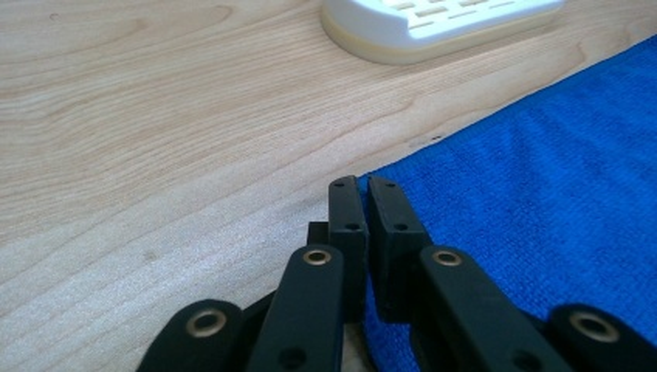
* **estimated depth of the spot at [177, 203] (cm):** 11.3
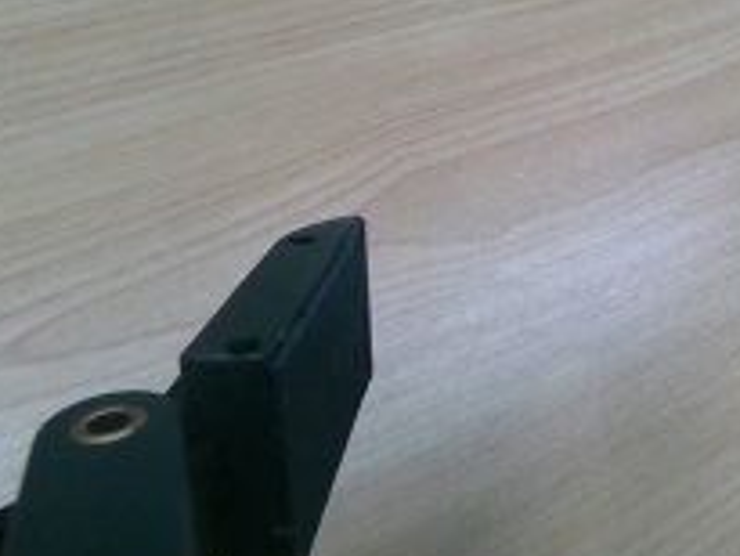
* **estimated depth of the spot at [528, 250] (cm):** 16.8
